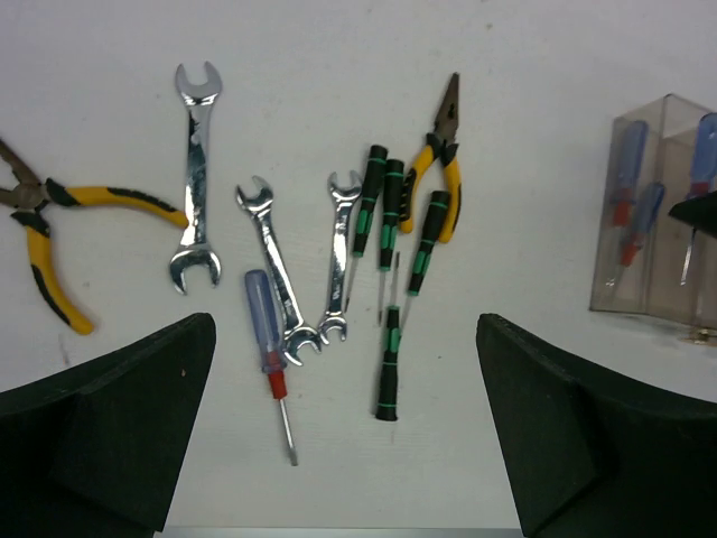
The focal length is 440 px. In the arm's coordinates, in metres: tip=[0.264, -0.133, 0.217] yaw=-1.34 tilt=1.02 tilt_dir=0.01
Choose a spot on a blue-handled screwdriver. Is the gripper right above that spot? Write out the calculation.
Blue-handled screwdriver: at (267, 336)
Where the gripper would land: (267, 319)
Error right in the image ~ 0.000 m
Error up in the image ~ -0.013 m
Image right, in the arm's axes = (cos(yaw), sin(yaw)) = (cos(-1.34), sin(-1.34)) = (0.229, -0.973)
Image up, in the arm's axes = (-sin(yaw), cos(yaw)) = (0.973, 0.229)
Move = error right * image right + error up * image up = 0.000 * (0.229, -0.973) + (-0.013) * (0.973, 0.229) = (-0.013, -0.003) m
Goal = tip + move = (0.264, -0.133) + (-0.013, -0.003) = (0.251, -0.136) m
Distance to move = sqrt((-0.013)**2 + (-0.003)**2) = 0.013 m
Lined up (within 0.02 m)? 0.013 < 0.02, so yes
